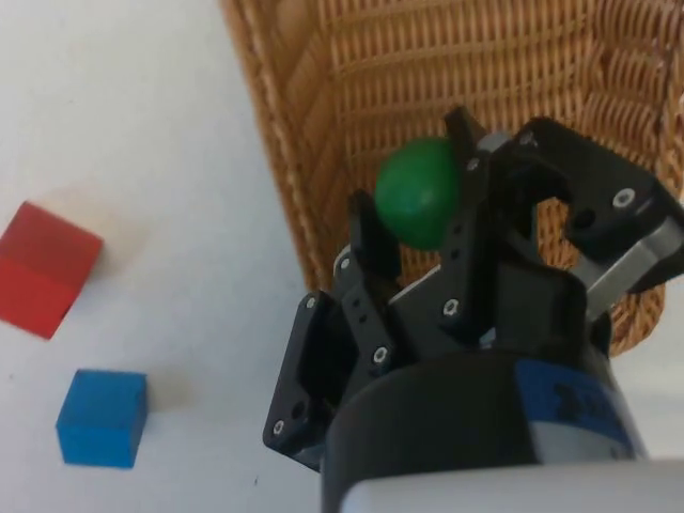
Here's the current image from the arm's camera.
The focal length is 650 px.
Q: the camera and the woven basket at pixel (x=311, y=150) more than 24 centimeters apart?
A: Yep.
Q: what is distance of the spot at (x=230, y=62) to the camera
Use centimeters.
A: 33.1 centimeters.
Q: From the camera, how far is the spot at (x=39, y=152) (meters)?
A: Roughly 0.364 meters.
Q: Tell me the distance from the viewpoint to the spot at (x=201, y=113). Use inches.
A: 13.7 inches from the camera.
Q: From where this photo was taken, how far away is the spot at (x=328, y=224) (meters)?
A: 0.337 meters, roughly.
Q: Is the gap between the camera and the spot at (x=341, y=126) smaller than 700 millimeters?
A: Yep.
